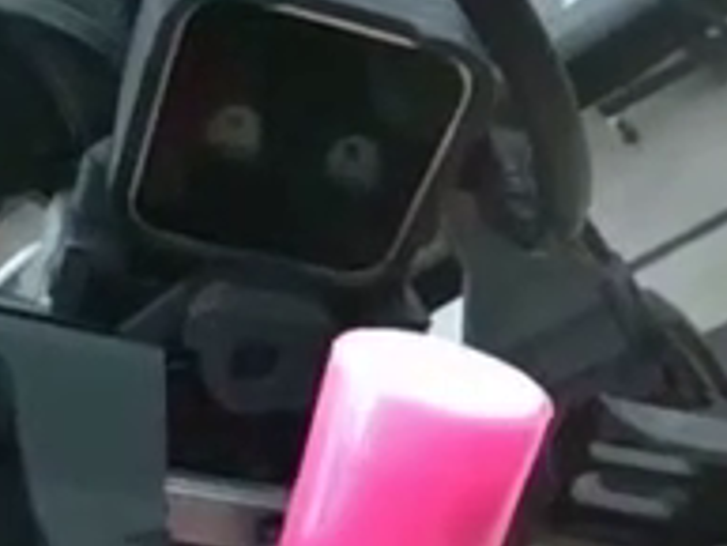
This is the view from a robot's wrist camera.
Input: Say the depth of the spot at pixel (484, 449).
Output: approx. 3.7 inches
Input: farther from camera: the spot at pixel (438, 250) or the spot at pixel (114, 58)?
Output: the spot at pixel (114, 58)
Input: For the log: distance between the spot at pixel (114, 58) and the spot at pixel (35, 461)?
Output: approx. 4.4 inches
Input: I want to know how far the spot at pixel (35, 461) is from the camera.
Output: approx. 5.7 inches
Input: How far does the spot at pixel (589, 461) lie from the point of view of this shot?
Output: approx. 7.8 inches
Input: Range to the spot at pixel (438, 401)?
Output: approx. 3.7 inches
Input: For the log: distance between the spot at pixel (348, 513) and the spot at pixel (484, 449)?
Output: approx. 0.5 inches
